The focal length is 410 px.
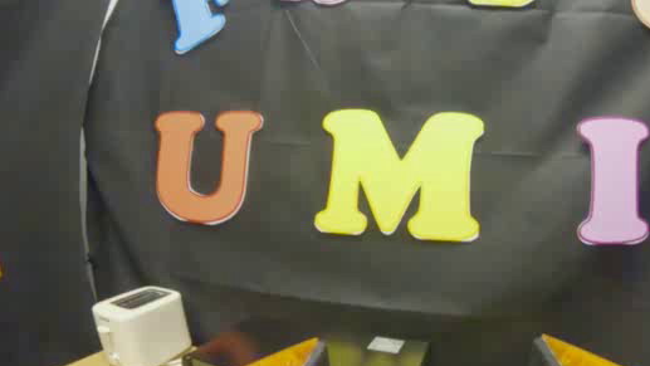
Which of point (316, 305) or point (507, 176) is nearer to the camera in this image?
point (507, 176)

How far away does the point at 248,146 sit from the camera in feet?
3.144

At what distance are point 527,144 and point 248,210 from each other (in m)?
0.655

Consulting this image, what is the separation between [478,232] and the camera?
0.769 metres

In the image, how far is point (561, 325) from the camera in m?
0.680

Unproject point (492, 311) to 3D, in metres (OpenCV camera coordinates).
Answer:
(0.334, 0.304, 0.738)

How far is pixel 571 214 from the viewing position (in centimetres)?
69.7

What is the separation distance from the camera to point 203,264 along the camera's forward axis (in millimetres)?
963

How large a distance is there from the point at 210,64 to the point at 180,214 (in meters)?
0.447

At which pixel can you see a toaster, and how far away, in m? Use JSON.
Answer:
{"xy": [138, 327], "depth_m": 0.713}

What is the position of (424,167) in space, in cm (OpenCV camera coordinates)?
(20.7, -3.6, 82.4)

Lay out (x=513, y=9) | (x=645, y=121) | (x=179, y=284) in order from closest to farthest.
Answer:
(x=645, y=121) → (x=513, y=9) → (x=179, y=284)

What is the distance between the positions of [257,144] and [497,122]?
559mm

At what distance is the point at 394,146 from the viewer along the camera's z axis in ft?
2.792

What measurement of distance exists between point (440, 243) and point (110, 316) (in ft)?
2.347

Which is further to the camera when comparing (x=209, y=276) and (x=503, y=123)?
(x=209, y=276)

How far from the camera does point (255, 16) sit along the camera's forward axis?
39.23 inches

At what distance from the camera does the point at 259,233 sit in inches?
36.95
